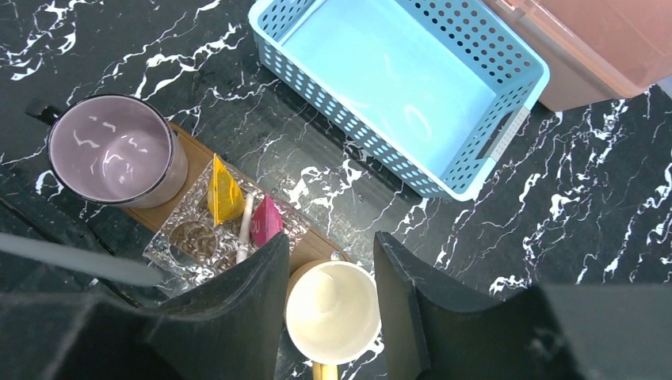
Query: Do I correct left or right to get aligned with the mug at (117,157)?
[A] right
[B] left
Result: B
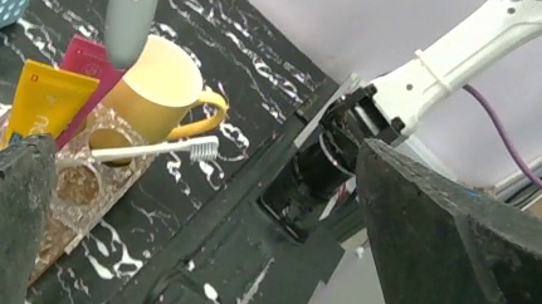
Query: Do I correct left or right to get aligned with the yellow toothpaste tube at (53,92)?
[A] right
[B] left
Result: B
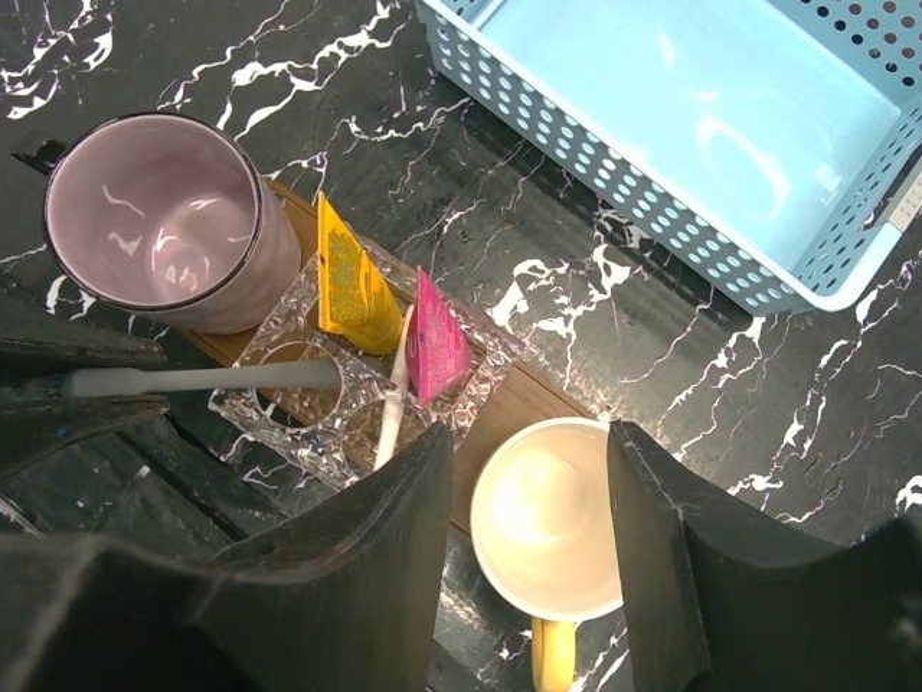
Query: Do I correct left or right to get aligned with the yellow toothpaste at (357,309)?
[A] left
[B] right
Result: A
